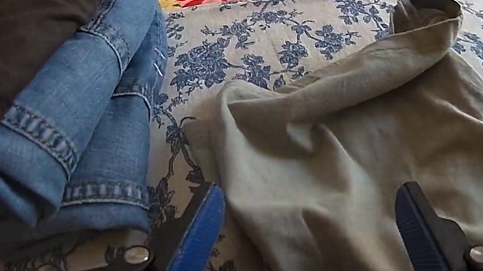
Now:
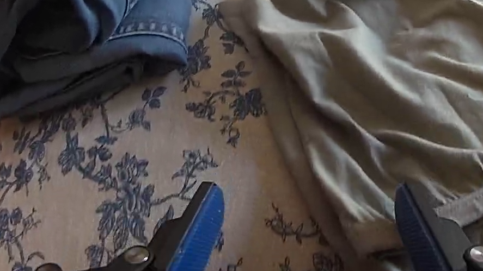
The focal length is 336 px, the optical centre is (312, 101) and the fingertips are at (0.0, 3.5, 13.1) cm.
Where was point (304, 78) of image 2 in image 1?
out of view
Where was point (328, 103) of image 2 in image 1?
out of view
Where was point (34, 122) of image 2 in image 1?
out of view
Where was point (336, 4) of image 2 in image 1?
[324, 131]
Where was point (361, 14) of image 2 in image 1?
[354, 148]
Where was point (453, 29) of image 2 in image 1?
[462, 170]
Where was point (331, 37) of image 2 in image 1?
[317, 216]
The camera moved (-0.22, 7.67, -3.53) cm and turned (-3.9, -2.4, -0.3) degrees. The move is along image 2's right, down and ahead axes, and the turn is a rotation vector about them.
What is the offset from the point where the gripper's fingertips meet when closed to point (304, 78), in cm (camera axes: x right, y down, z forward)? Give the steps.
In image 1: out of view, so can't triangulate
Estimated depth ~ 16.6 cm
Right of the camera = (x - centre x) * depth / focal length = (304 - 312) * 16.6 / 336 = -0.4 cm
Down from the camera = (y - centre y) * depth / focal length = (78 - 101) * 16.6 / 336 = -1.1 cm
From the fingertips = (right, down, depth) - fingertips = (-0.4, -1.1, 16.6) - (0.0, 3.5, 13.1) = (-0.4, -4.6, 3.5) cm
Would the fingertips close on that exact spot? no
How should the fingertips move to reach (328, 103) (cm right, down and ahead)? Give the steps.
In image 1: out of view, so can't triangulate
Estimated depth ~ 16.1 cm
Right of the camera = (x - centre x) * depth / focal length = (328 - 312) * 16.1 / 336 = 0.8 cm
Down from the camera = (y - centre y) * depth / focal length = (103 - 101) * 16.1 / 336 = 0.1 cm
From the fingertips = (right, down, depth) - fingertips = (0.8, 0.1, 16.1) - (0.0, 3.5, 13.1) = (0.8, -3.4, 3.0) cm
Would the fingertips close on that exact spot? no
